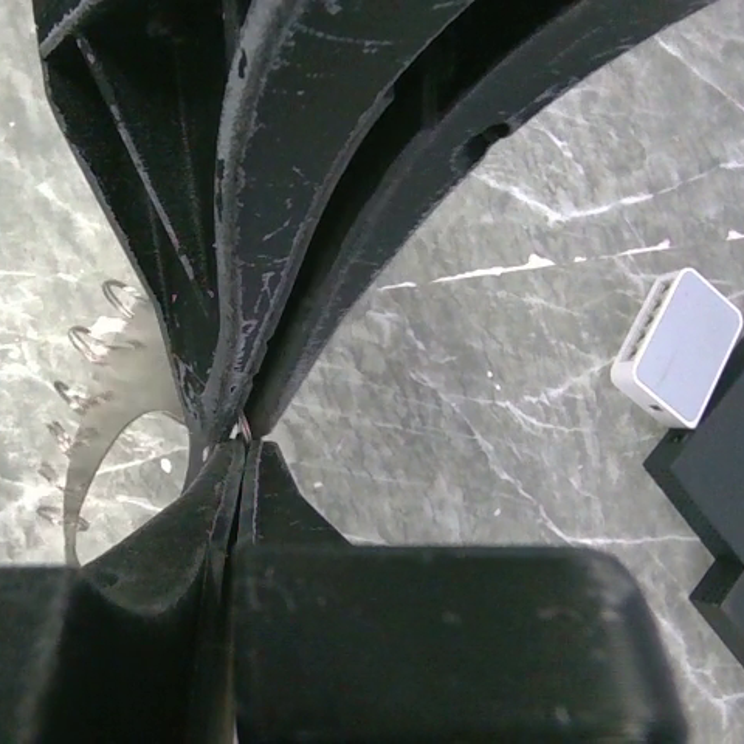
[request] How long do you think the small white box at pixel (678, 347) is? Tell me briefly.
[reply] 10.9 cm.
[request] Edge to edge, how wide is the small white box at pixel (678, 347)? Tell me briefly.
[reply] I'd put it at 7.4 cm.
